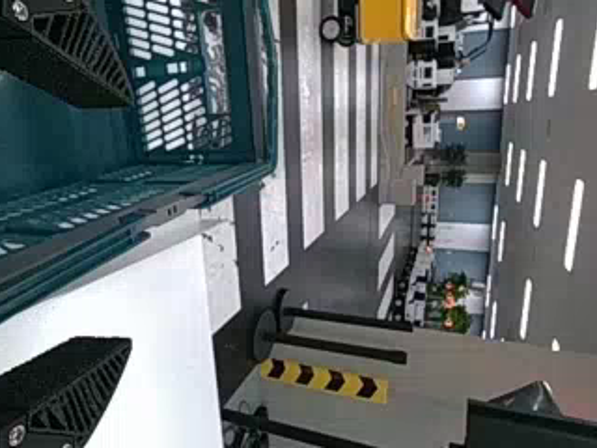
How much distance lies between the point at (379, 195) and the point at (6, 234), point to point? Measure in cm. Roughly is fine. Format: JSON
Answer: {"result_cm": 643}
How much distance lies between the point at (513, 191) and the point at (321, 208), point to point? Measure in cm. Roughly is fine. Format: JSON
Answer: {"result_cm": 854}
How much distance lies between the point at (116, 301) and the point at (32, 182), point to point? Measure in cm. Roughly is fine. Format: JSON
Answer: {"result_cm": 15}
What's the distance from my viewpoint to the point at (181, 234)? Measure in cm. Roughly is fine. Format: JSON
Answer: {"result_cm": 47}
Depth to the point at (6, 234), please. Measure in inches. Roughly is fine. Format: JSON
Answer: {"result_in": 8}
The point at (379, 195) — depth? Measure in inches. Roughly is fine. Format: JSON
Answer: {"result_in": 254}
